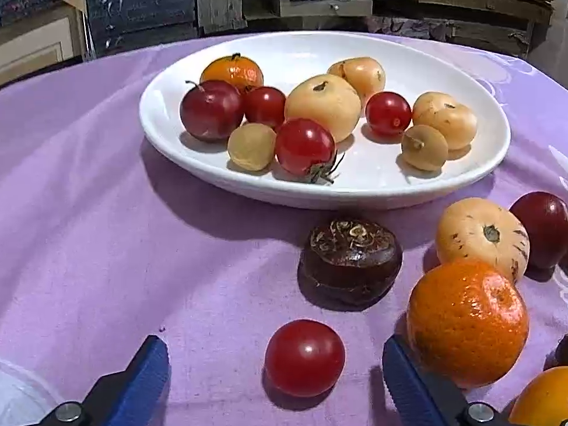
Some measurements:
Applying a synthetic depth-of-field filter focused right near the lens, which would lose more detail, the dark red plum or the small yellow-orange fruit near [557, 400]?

the dark red plum

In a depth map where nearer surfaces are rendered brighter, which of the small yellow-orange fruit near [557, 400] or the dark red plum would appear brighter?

the small yellow-orange fruit

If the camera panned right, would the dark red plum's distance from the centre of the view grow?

no

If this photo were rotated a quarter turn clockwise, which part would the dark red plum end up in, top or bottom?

bottom

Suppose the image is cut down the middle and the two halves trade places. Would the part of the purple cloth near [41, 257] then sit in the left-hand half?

no

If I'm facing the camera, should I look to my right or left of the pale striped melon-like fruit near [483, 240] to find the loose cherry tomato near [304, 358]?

right

